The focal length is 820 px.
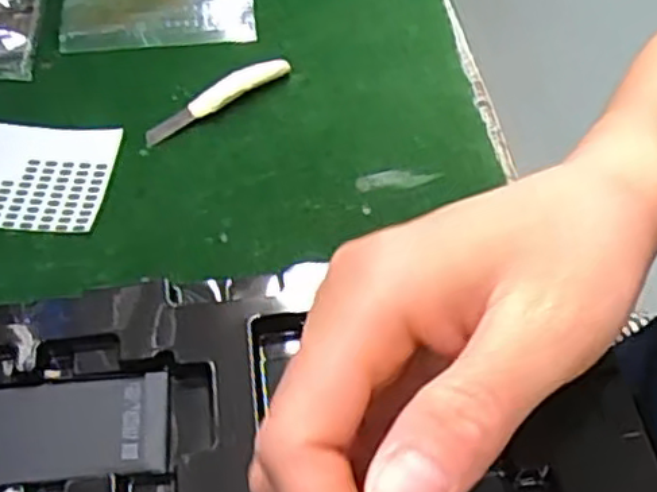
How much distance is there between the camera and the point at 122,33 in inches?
18.86

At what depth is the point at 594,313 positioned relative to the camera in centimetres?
18.4

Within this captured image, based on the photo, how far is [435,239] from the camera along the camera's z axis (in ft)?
0.62

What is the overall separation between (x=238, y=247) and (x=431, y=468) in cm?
22.8

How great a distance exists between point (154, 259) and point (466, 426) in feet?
0.77

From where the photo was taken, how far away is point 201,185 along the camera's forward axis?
15.70 inches

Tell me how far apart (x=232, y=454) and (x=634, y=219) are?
0.15m

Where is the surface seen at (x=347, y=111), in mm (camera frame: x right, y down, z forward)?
(10, -71, 432)

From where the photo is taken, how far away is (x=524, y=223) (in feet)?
0.63

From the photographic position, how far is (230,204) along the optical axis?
1.290 ft

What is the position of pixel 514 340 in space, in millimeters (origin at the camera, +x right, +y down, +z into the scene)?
(41, 21, 177)

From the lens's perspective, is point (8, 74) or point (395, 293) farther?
point (8, 74)

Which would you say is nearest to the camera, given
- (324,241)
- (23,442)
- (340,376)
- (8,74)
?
(340,376)

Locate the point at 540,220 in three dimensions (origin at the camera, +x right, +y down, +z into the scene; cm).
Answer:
(5.1, -0.6, 19.4)

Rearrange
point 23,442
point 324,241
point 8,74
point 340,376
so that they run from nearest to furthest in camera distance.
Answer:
point 340,376 → point 23,442 → point 324,241 → point 8,74

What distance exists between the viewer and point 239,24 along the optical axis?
1.557 feet

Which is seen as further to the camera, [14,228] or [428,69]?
[428,69]

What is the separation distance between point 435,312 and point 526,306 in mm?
21

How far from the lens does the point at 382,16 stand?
48.1cm

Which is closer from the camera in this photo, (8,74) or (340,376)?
(340,376)

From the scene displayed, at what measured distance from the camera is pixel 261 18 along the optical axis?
48.2cm

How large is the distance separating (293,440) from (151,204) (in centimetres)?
23.9

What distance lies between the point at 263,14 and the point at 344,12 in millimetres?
48
